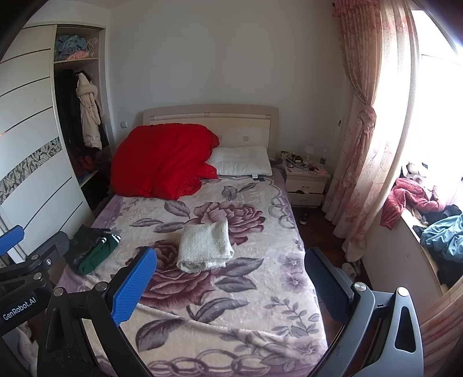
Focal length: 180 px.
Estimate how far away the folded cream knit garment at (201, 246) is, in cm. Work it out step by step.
Real span ≈ 22.2 cm
Edge pixels: (178, 250), (230, 243)
Span in the image = √((230 - 178)² + (250 - 243)²) = 52 px
Depth = focal length · real span / span in the image = 180 · 22.2 / 52 = 76.8 cm
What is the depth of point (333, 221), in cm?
148.1
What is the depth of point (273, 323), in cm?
54.1
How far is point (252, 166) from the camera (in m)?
1.466
